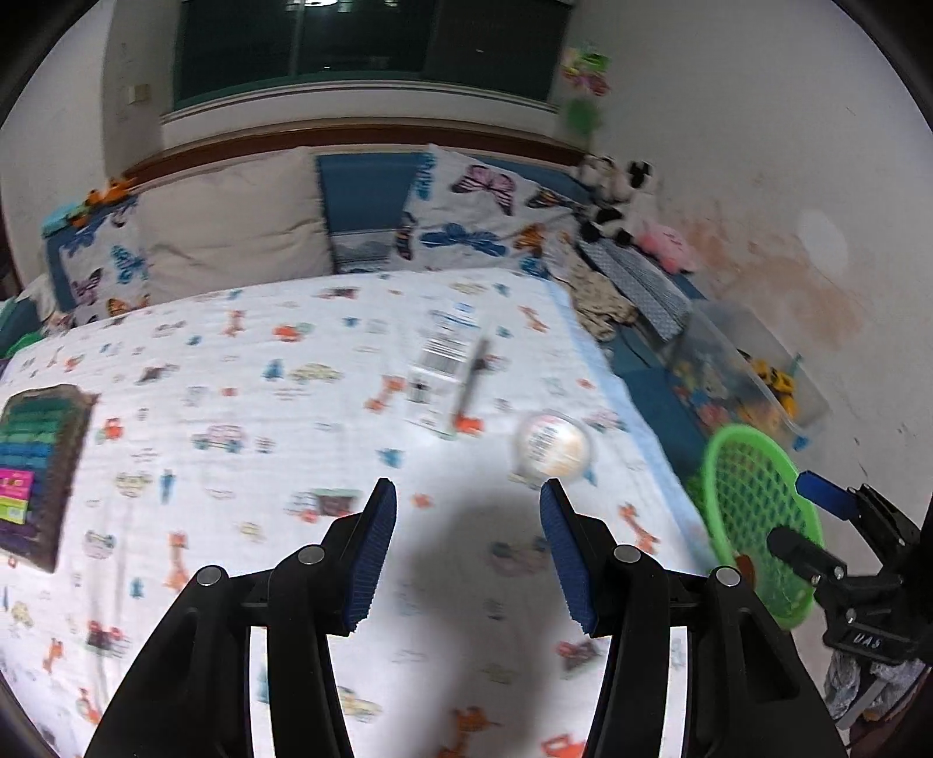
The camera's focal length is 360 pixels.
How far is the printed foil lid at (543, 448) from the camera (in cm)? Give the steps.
True size: about 6.7 cm
Edges: (513, 453), (591, 441)
Size in pixels = sqrt((591 - 513)^2 + (453 - 441)^2) = 79 px
Distance from the camera = focal length * true size / size in pixels = 360 * 6.7 / 79 = 30.5 cm
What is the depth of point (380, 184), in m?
0.955
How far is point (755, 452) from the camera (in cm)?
37.2
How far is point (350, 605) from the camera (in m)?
0.067
